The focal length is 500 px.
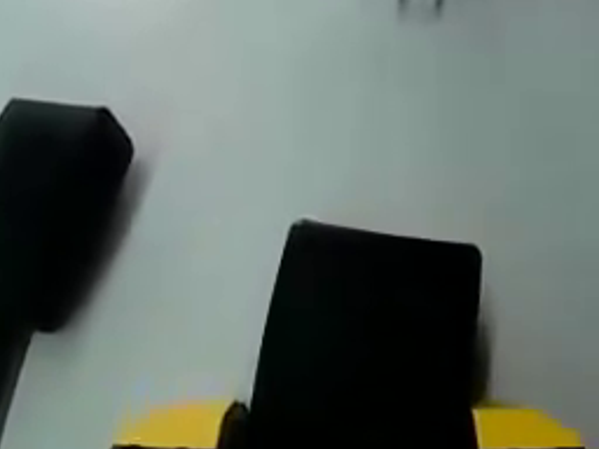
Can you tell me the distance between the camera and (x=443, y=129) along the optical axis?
167 mm

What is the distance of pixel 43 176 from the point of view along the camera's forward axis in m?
0.137

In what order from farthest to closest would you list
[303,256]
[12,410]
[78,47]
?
[78,47] > [12,410] > [303,256]

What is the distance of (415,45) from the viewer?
188 millimetres

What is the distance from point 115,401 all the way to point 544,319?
12.6 cm

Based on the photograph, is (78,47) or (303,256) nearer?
(303,256)

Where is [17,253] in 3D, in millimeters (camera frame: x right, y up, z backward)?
(-83, -11, -129)

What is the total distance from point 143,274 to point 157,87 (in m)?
0.080

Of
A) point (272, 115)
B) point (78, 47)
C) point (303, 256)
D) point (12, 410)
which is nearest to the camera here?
point (303, 256)

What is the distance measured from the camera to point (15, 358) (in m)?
0.136

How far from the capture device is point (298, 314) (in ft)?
0.347

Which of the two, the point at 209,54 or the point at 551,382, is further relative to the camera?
the point at 209,54

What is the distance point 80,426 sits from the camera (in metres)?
0.128

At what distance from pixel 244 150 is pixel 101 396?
94 millimetres

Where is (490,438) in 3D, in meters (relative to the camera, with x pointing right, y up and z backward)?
(0.036, -0.043, -0.087)

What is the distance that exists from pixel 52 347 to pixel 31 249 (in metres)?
0.033

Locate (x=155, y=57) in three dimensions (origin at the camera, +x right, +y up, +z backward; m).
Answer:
(-0.063, 0.070, -0.197)

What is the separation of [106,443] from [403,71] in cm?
16.5

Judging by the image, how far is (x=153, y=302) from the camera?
5.71 inches

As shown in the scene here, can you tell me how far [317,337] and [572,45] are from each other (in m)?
0.173

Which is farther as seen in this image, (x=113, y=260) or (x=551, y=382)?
(x=113, y=260)

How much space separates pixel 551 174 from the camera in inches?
6.06

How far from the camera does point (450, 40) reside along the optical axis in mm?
188
